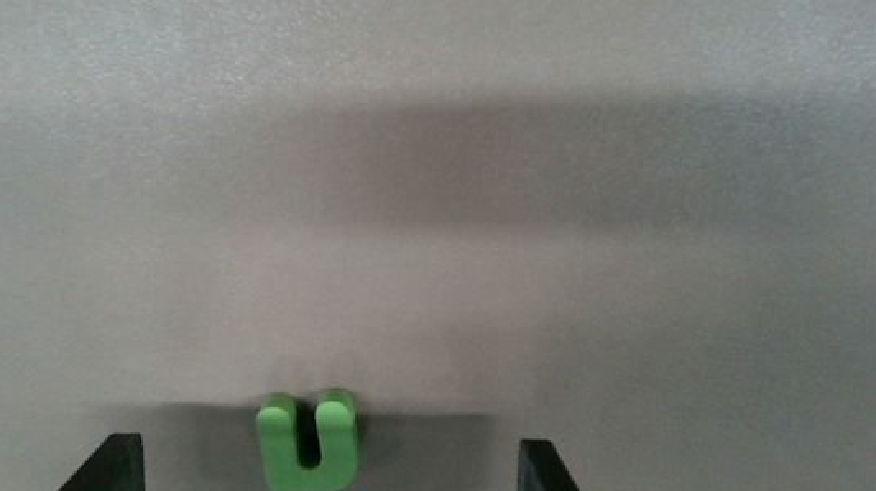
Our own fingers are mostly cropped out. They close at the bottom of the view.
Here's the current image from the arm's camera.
Find: distance between gripper tips and the small green letter at (336, 449).
=> 1.1 cm
